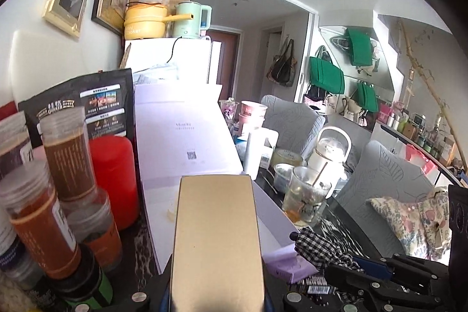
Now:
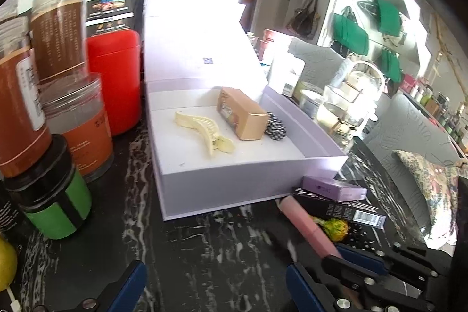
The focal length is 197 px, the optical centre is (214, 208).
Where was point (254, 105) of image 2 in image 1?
hidden
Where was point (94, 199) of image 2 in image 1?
[113, 287]
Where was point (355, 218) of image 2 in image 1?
[309, 291]
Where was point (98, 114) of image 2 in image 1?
[110, 226]
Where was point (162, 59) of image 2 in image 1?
[153, 156]
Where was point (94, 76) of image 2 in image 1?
[103, 194]
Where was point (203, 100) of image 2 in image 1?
hidden
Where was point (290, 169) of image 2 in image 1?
hidden
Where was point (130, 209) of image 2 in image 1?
hidden
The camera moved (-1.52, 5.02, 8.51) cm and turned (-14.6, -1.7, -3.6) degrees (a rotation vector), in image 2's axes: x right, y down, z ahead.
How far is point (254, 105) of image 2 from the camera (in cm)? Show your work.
Match in image 1: hidden, so can't triangulate
Depth ≈ 25.4 cm
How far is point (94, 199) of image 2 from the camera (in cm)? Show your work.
Match in image 1: (113, 287)
Lens distortion: too large to triangulate
Depth ≈ 18.3 cm
